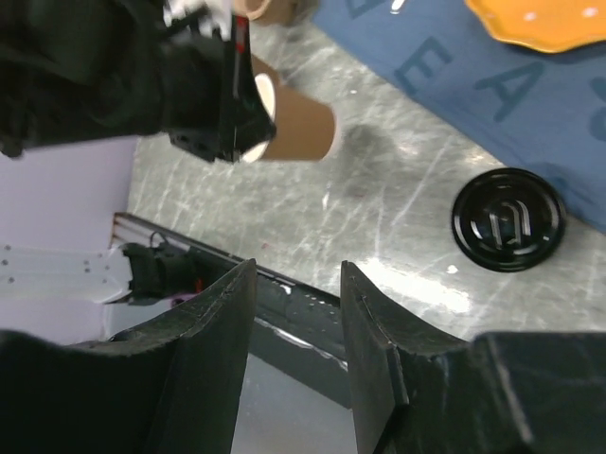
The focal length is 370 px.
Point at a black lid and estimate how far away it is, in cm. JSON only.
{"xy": [507, 219], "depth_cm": 32.9}
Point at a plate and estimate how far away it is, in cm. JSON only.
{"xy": [543, 26], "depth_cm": 33.3}
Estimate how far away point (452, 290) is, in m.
0.388
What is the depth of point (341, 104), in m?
0.473
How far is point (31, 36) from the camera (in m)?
0.146
